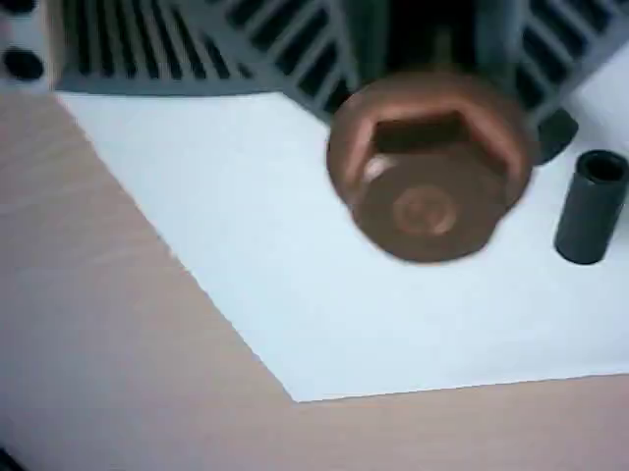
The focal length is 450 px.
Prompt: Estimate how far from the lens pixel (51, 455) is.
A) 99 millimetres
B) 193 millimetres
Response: B

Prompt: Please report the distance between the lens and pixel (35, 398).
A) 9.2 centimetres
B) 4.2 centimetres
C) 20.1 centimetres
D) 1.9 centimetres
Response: C

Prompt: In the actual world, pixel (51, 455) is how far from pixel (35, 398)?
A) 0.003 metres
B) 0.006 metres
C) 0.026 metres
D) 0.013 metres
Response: C

